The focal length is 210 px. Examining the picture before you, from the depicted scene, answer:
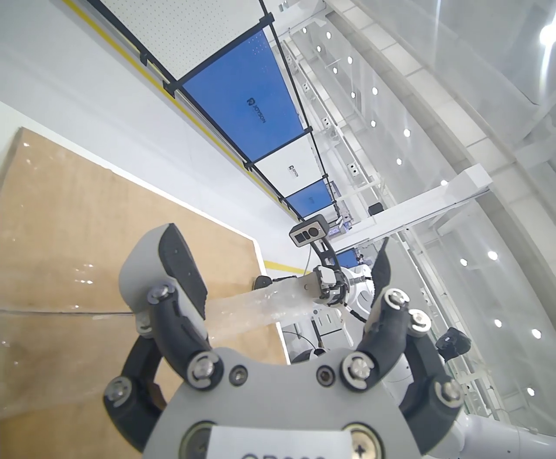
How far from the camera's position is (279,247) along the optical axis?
316.1cm

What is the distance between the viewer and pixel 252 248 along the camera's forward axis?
15.00 inches

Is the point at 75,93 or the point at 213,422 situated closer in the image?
the point at 213,422

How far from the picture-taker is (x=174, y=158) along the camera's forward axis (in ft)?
5.349

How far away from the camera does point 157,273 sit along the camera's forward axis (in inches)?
3.30

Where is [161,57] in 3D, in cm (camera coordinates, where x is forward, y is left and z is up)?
(168.7, 104.9, 148.9)

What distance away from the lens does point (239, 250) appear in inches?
13.18

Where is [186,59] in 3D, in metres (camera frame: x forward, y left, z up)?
(1.759, 0.864, 1.516)

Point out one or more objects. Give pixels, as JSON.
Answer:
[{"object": "tape strip", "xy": [261, 304]}]

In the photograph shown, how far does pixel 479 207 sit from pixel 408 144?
7.858ft

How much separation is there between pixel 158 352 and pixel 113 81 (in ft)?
6.373

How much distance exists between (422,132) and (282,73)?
193.19 inches

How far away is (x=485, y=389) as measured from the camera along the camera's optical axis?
4.541 m

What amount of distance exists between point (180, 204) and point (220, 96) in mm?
2399

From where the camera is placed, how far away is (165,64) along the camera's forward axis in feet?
5.722

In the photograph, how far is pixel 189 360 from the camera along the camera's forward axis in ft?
0.214

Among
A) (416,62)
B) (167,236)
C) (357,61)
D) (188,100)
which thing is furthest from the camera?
(357,61)
